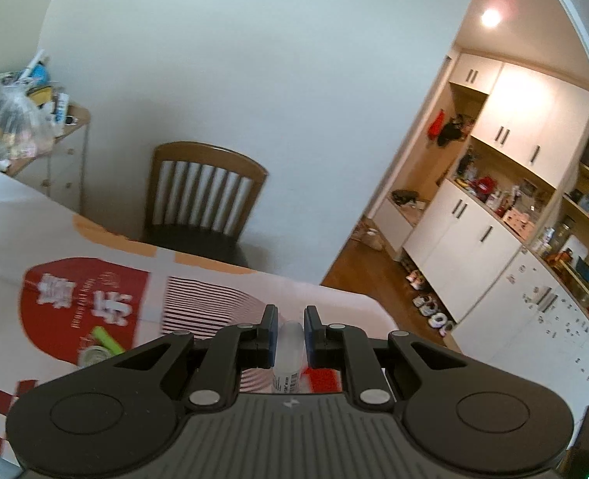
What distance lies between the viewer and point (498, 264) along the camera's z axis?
172.3 cm

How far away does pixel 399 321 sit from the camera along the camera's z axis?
2034 mm

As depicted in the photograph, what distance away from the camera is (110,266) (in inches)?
17.32

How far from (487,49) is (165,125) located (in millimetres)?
2868

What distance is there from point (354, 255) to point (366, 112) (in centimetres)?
165.1

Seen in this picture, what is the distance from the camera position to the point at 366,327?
23.70 inches

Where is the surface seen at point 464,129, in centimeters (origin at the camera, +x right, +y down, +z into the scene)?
(178.7, -116.0, 252.4)

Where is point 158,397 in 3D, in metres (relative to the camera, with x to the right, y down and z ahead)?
(-0.031, 0.036, 0.055)

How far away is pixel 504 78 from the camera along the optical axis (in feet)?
5.691

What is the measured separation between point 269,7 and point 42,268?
1040mm

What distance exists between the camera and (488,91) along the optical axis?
6.292ft

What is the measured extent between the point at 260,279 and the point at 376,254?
7.824ft

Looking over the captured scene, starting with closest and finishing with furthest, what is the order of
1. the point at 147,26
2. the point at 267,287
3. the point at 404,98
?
the point at 267,287
the point at 147,26
the point at 404,98

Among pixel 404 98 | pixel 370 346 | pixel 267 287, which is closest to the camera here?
pixel 370 346

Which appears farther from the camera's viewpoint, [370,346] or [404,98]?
[404,98]

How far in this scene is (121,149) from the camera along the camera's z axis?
96.8 cm

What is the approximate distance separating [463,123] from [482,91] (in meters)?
0.591

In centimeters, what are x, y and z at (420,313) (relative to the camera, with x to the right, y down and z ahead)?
(106.5, 62.2, 223.1)

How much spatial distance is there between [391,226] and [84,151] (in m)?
2.761

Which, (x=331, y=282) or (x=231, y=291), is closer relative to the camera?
(x=231, y=291)

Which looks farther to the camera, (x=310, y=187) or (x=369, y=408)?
(x=310, y=187)

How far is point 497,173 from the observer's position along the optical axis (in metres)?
2.137

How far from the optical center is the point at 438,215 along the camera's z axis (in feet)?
7.713
